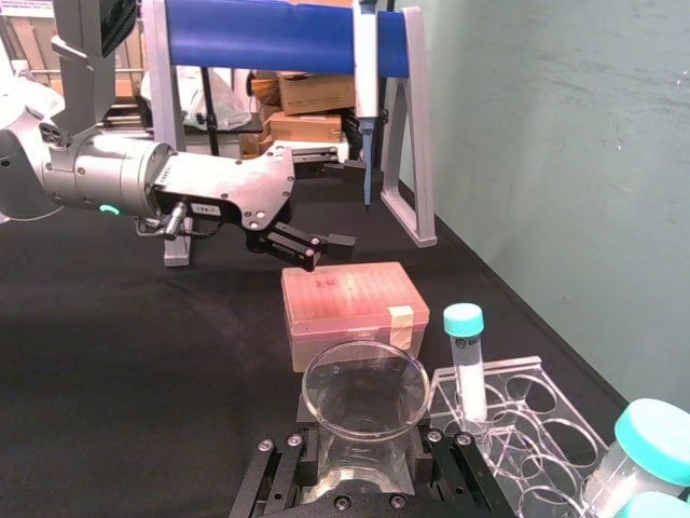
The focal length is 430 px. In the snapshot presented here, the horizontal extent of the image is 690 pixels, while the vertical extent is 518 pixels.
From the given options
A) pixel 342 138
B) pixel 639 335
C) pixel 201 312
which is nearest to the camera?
pixel 201 312

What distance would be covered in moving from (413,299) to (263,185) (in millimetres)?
162

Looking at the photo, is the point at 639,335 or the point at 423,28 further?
the point at 639,335

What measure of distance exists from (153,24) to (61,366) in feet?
1.08

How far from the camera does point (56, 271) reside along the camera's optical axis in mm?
461

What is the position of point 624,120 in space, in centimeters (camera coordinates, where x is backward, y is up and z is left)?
(-72.9, 24.3, -48.8)

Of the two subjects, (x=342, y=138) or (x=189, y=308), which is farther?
(x=342, y=138)

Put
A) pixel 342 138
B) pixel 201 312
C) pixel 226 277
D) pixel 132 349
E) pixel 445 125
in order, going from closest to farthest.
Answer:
pixel 132 349 → pixel 201 312 → pixel 226 277 → pixel 445 125 → pixel 342 138

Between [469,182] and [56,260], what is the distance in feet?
3.44

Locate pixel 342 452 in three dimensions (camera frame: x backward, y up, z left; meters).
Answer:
(-0.137, -0.062, 0.000)

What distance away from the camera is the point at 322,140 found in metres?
1.81

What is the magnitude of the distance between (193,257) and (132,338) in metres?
0.14

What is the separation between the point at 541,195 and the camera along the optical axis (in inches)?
37.22

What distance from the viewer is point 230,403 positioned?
32.4cm

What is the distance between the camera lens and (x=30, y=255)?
1.594ft

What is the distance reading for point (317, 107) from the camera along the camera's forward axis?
1817 millimetres

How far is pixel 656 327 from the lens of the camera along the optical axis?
709mm

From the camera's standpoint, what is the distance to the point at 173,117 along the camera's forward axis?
1.433 feet

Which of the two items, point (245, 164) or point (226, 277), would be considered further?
point (226, 277)

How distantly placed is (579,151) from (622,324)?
340 mm

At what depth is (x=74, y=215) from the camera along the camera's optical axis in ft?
1.88

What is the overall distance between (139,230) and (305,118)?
1597 mm

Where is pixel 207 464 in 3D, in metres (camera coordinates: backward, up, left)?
(-0.280, -0.135, 0.090)
